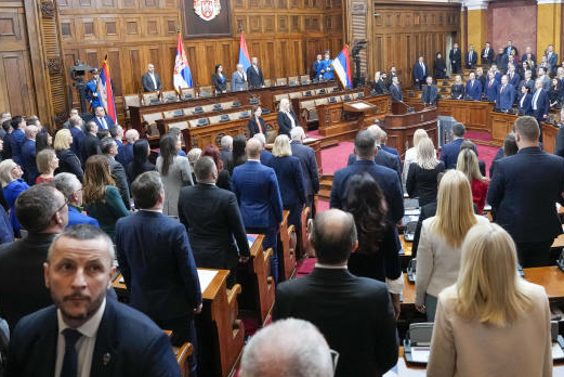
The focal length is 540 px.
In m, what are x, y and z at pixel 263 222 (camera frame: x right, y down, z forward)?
(-0.14, 0.28, 4.56)

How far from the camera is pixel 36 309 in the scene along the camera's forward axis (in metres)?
2.46

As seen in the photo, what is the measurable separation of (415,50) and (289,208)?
12090 mm

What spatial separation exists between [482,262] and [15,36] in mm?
9514

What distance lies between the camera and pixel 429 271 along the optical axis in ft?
8.91

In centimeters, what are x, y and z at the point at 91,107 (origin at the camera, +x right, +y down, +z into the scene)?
(-335, -145, 984)

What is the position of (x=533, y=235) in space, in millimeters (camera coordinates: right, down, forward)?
(1705, 320, 3538)

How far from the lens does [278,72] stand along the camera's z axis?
1475 centimetres

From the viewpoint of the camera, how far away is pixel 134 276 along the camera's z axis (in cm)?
300

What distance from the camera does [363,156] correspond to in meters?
3.73

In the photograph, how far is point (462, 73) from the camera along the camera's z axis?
54.7 ft

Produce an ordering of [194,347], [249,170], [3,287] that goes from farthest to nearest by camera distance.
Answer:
[249,170] > [194,347] > [3,287]

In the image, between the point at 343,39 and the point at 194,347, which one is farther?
the point at 343,39

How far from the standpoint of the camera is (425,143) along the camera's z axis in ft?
13.6

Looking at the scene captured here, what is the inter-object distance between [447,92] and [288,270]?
37.1ft

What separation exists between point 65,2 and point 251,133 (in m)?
5.20

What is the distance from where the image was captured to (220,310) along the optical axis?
11.7 ft

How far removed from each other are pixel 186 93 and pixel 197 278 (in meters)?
10.4

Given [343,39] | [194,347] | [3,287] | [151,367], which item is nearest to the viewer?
[151,367]

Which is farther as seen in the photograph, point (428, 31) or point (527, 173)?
point (428, 31)

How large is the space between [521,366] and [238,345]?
2514mm

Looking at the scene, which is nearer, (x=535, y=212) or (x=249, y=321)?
(x=535, y=212)

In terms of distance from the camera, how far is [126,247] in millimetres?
2951
